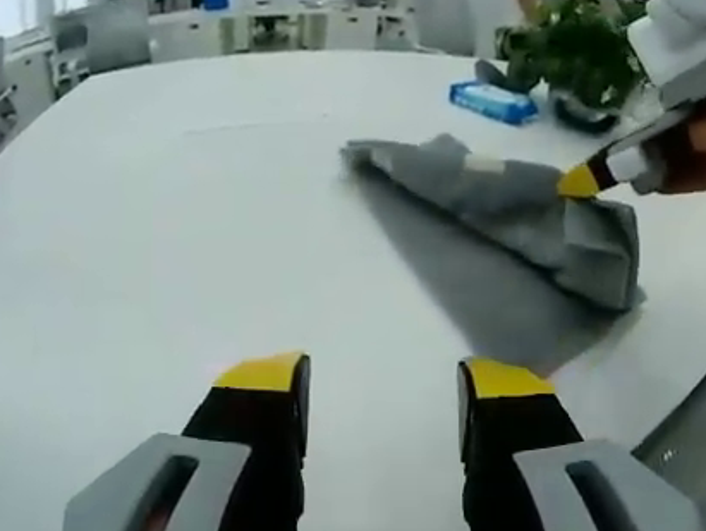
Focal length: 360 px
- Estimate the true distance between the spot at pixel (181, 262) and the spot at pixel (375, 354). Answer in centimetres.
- 18.5cm
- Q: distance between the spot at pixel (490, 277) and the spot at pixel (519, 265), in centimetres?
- 3.8cm
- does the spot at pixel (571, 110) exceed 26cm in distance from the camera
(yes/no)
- Yes
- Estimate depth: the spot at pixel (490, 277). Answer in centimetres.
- 30.4cm
